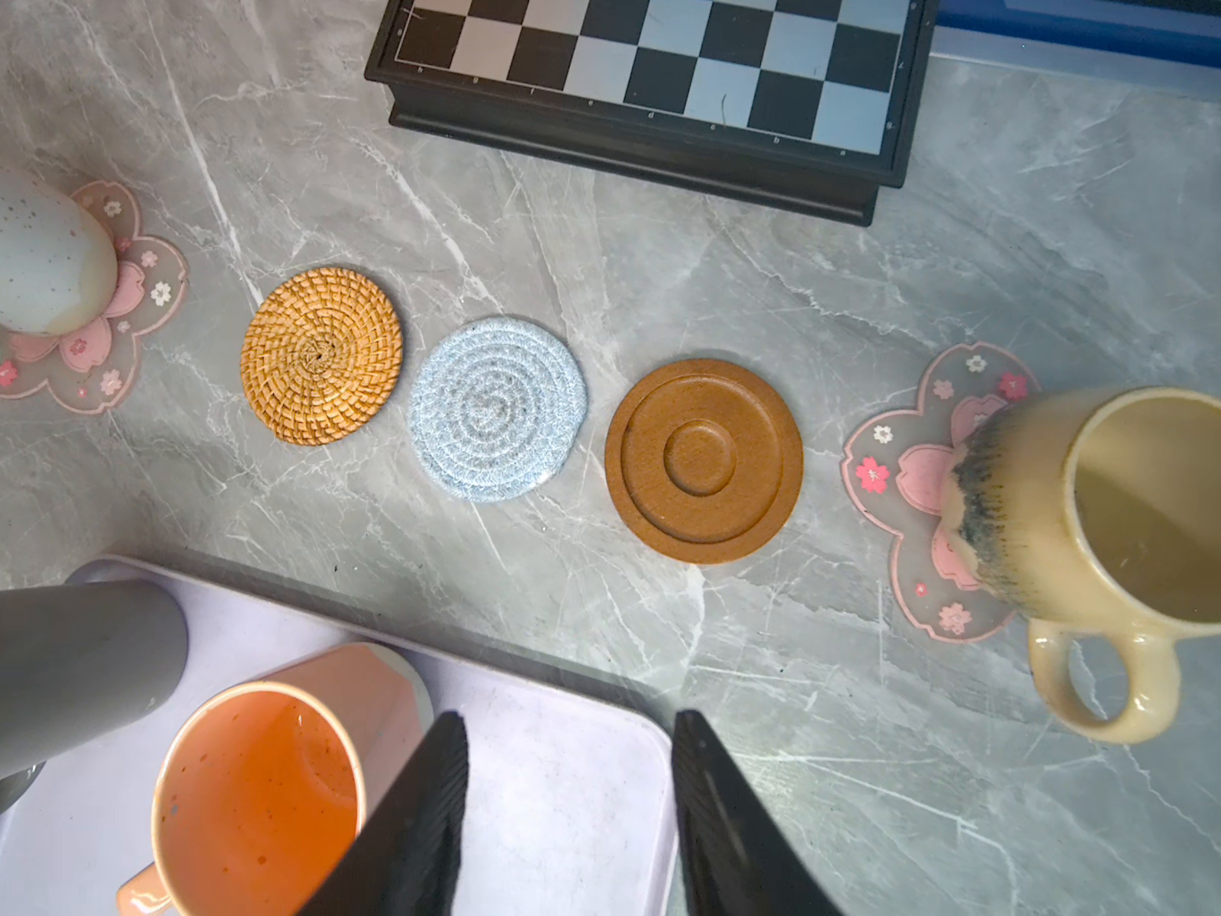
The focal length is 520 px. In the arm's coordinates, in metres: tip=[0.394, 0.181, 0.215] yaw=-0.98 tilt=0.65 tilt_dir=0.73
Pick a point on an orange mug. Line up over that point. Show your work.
Orange mug: pixel (288, 755)
Where the gripper would land: (600, 603)
Gap right in the image ≈ -0.166 m
Gap up in the image ≈ -0.072 m
Image right, in the arm's axes = (cos(yaw), sin(yaw)) = (cos(-0.98), sin(-0.98)) = (0.557, -0.830)
Image up, in the arm's axes = (-sin(yaw), cos(yaw)) = (0.830, 0.557)
Move = gap right * image right + gap up * image up = -0.166 * (0.557, -0.830) + (-0.072) * (0.830, 0.557) = (-0.152, 0.098) m
Goal = tip + move = (0.394, 0.181) + (-0.152, 0.098) = (0.242, 0.279) m
Distance to move = sqrt((-0.152)^2 + 0.098^2) = 0.181 m
Already lined up (within 0.02 m)? 0.181 >= 0.02, so no
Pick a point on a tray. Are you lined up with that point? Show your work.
Tray: pixel (568, 822)
Where the gripper would land: (600, 603)
Gap right in the image ≈ -0.019 m
Gap up in the image ≈ -0.107 m
Image right, in the arm's axes = (cos(yaw), sin(yaw)) = (cos(-0.98), sin(-0.98)) = (0.557, -0.830)
Image up, in the arm's axes = (-sin(yaw), cos(yaw)) = (0.830, 0.557)
Move = gap right * image right + gap up * image up = -0.019 * (0.557, -0.830) + (-0.107) * (0.830, 0.557) = (-0.099, -0.044) m
Goal = tip + move = (0.394, 0.181) + (-0.099, -0.044) = (0.295, 0.137) m
Distance to move = sqrt((-0.099)^2 + (-0.044)^2) = 0.108 m
Lined up (within 0.02 m)? 0.108 >= 0.02, so no
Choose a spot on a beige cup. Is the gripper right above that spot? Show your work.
Beige cup: pixel (1128, 517)
Where the gripper would land: (600, 603)
Gap right in the image ≈ 0.255 m
Gap up in the image ≈ 0.041 m
Image right, in the arm's axes = (cos(yaw), sin(yaw)) = (cos(-0.98), sin(-0.98)) = (0.557, -0.830)
Image up, in the arm's axes = (-sin(yaw), cos(yaw)) = (0.830, 0.557)
Move = gap right * image right + gap up * image up = 0.255 * (0.557, -0.830) + 0.041 * (0.830, 0.557) = (0.176, -0.189) m
Goal = tip + move = (0.394, 0.181) + (0.176, -0.189) = (0.570, -0.008) m
Distance to move = sqrt(0.176^2 + (-0.189)^2) = 0.258 m
Lined up (within 0.02 m)? 0.258 >= 0.02, so no
